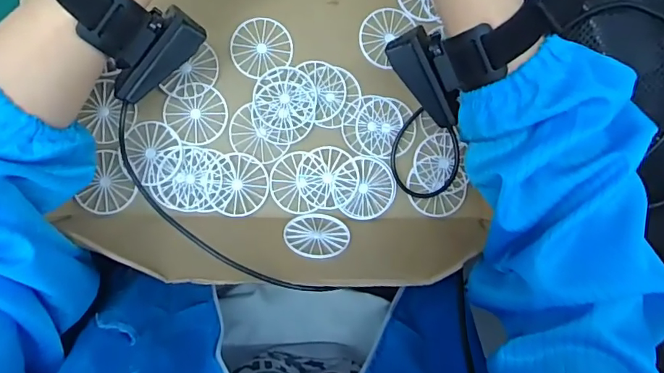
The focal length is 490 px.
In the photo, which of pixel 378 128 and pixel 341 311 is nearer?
pixel 378 128

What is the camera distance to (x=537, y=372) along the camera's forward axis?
0.932 feet

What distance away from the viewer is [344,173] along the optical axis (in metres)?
0.400

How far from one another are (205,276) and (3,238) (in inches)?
4.96

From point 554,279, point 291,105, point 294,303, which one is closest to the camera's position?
point 554,279

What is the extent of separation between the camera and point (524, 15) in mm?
289

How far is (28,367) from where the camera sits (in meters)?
0.265

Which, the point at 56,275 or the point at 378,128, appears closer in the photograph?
the point at 56,275

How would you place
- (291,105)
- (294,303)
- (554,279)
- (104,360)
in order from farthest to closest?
(294,303) > (291,105) > (104,360) > (554,279)

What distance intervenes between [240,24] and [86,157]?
6.65 inches

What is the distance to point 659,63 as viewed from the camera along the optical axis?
0.386m

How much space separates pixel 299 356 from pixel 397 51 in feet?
0.891

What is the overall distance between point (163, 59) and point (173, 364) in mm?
212

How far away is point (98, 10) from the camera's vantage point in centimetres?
26.2

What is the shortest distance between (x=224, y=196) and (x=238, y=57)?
0.376 feet

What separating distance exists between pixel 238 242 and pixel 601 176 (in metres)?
0.292

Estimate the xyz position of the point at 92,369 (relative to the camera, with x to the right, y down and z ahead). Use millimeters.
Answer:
(-144, 110, 290)

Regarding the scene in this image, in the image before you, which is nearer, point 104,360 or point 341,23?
point 104,360

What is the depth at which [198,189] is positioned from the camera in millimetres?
385

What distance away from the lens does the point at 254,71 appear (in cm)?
39.6

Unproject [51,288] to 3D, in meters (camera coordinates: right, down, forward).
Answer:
(-0.167, 0.061, 0.286)

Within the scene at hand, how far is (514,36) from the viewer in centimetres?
28.9

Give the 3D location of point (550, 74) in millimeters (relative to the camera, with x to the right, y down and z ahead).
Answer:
(128, -66, 290)
